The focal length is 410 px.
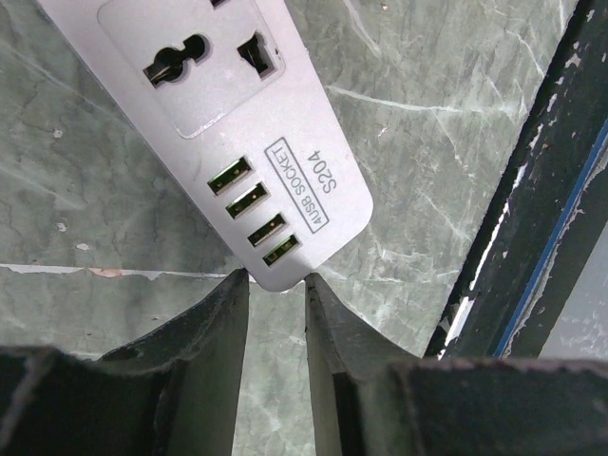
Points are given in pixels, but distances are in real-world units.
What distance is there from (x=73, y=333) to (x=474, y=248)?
0.20 m

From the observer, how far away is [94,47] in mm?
88

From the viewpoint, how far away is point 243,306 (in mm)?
129

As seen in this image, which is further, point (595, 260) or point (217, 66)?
point (595, 260)

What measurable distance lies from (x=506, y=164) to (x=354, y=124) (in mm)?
105

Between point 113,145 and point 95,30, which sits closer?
point 95,30

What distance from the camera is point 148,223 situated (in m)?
0.14

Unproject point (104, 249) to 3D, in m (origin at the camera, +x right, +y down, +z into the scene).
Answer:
(-0.067, 0.007, 0.134)

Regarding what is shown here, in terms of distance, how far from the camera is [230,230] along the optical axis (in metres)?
0.12

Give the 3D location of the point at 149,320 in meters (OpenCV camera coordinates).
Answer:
(-0.058, 0.035, 0.152)

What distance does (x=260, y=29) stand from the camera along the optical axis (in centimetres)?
10.1

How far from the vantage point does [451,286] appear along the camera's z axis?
239mm

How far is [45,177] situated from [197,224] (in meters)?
0.05

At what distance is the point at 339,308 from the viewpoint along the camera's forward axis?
0.10 metres

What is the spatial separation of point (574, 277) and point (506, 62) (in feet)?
0.61

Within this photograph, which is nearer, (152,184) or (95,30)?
(95,30)

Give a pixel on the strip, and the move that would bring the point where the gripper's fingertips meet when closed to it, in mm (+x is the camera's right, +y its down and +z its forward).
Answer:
(253, 142), offset (-4, -42, -37)

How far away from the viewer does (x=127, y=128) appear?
12.4cm
